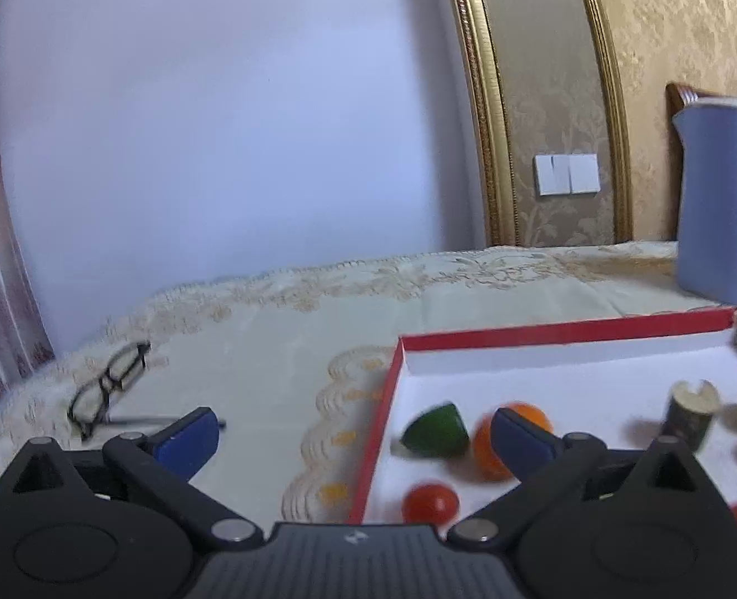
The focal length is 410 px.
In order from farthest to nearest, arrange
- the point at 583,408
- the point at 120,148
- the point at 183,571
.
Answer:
the point at 120,148
the point at 583,408
the point at 183,571

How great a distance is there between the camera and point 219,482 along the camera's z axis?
0.232m

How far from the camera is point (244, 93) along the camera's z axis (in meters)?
0.827

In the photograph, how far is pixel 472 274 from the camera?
0.546 m

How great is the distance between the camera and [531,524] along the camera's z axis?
0.200 ft

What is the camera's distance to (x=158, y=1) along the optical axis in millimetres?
725

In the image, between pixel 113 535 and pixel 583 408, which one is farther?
pixel 583 408

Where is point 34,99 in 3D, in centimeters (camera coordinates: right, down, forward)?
(-89.6, -55.3, 74.4)

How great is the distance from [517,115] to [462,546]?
916mm

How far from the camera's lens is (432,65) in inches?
32.94

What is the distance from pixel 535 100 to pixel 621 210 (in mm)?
344

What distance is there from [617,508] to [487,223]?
851 millimetres

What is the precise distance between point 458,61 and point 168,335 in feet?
2.566

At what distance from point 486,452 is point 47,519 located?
19.0 cm

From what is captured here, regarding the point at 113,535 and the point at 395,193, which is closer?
the point at 113,535

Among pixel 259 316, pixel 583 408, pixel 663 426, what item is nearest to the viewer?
pixel 663 426

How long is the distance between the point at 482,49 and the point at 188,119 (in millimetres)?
669

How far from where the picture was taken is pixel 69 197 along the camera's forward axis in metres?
0.841

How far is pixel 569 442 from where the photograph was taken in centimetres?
9.2

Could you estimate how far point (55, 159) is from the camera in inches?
31.71

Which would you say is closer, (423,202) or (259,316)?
(259,316)

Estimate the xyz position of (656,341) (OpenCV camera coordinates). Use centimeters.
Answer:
(23.4, 3.2, 27.6)

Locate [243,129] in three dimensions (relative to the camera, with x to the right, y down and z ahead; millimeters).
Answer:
(-280, -385, 850)
